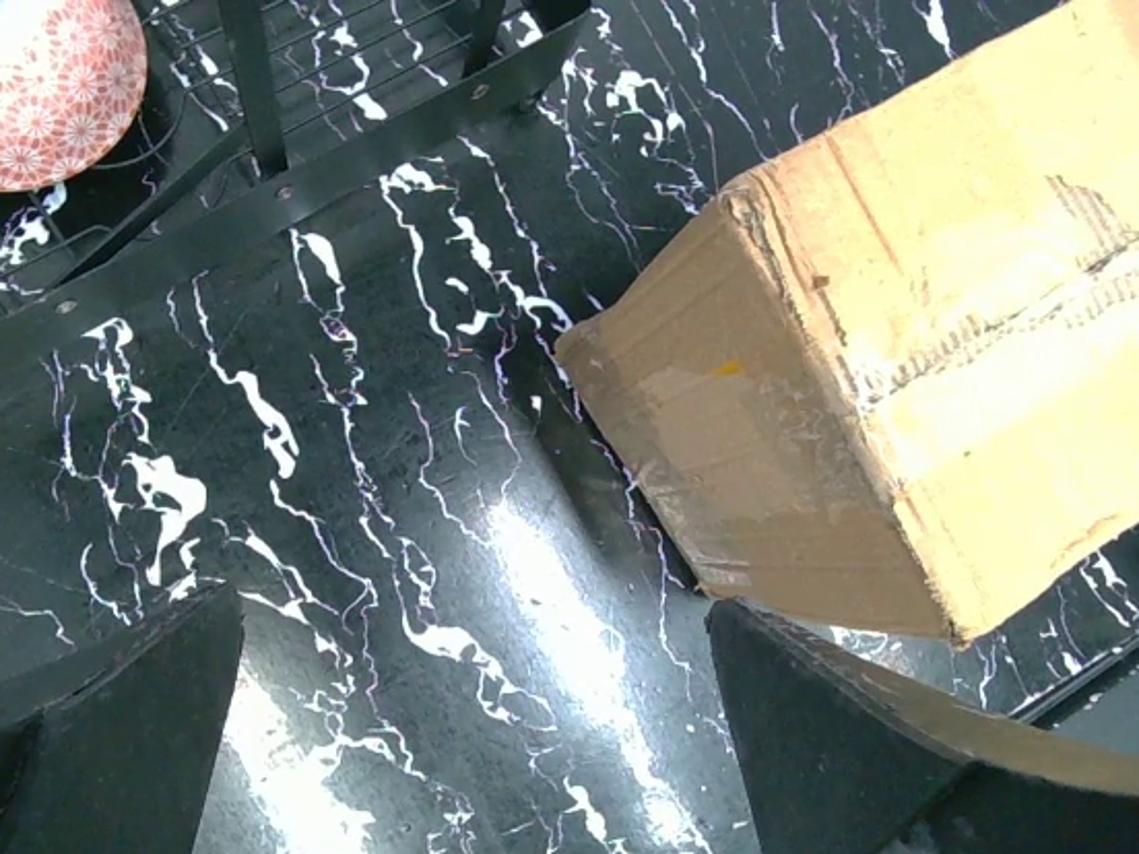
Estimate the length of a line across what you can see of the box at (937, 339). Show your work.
True size: about 14.4 cm
Endpoints: (827, 132), (1062, 573)
Size in pixels = sqrt((1062 - 827)^2 + (573 - 132)^2) = 500 px
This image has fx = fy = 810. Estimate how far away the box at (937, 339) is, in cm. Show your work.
Depth = focal length * true size / size in pixels = 810 * 14.4 / 500 = 23.3 cm
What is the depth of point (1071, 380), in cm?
23.5
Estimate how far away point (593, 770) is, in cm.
38.4
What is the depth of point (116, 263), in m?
0.30
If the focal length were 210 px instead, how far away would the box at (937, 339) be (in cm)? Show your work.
Depth = focal length * true size / size in pixels = 210 * 14.4 / 500 = 6.0 cm
